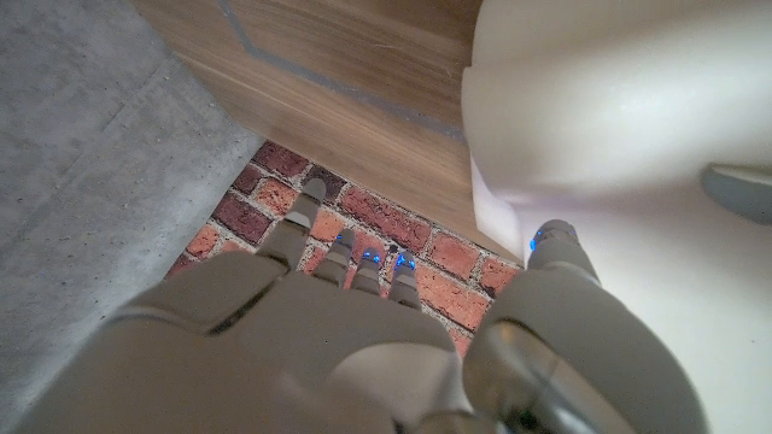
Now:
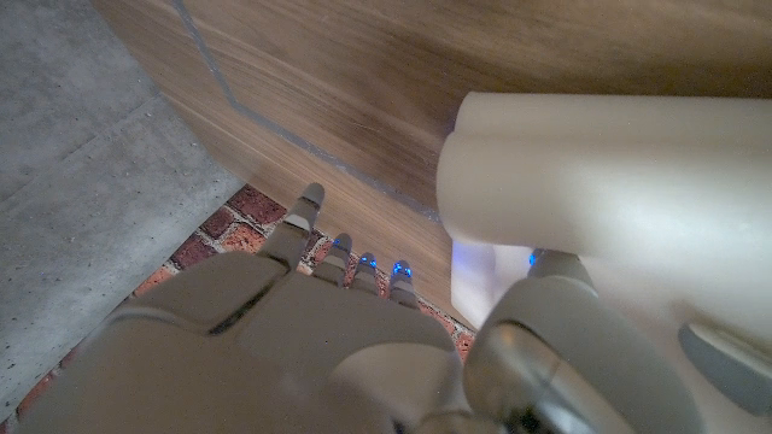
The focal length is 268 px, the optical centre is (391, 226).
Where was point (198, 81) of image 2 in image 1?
[211, 30]
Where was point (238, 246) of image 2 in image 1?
[269, 200]
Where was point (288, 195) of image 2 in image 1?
[309, 144]
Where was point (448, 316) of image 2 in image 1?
[472, 243]
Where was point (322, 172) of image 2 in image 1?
[343, 110]
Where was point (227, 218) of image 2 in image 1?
[255, 175]
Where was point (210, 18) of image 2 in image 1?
out of view
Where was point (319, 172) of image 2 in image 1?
[340, 110]
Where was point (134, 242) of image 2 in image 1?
[176, 206]
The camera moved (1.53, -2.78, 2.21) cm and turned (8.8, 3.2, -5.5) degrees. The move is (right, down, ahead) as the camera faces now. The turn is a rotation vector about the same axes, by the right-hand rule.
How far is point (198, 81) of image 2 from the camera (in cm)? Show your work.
Match in image 1: (211, 30)
Lens distortion: small, but non-square pixels can throw off triangulation
Depth: about 32.7 cm
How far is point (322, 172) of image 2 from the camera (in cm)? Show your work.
Match in image 1: (343, 110)
Lens distortion: small, but non-square pixels can throw off triangulation
Depth: about 33.2 cm
